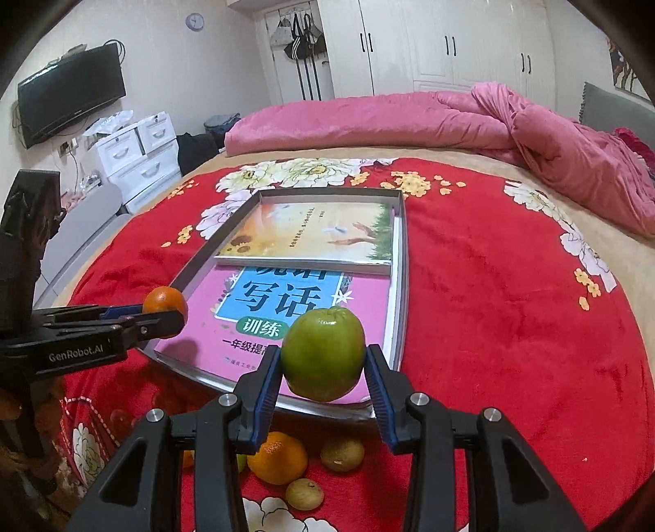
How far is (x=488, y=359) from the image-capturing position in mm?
160

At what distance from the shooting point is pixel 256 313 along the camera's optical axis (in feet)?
0.743

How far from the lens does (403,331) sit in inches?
6.32

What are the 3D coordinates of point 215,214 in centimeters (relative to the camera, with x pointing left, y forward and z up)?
(18.5, 38.3, 12.1)

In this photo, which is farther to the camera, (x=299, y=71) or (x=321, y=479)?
(x=299, y=71)

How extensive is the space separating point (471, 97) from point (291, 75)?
2.809 metres

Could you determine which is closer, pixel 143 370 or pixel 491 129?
pixel 143 370

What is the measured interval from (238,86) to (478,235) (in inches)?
118.46

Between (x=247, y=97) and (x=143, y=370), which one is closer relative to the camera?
(x=143, y=370)

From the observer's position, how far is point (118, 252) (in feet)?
1.160

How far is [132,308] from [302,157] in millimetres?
568

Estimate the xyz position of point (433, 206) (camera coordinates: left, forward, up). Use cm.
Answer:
(-15.1, 31.4, 11.1)

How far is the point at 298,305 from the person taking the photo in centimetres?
22.9

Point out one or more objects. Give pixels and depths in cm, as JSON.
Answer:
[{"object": "green apple", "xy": [324, 354], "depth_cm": 9.7}]

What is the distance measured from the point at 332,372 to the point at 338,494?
0.097 metres

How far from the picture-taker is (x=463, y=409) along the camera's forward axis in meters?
0.137

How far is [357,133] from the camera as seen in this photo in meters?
0.585

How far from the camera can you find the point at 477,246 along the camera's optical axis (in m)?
0.244
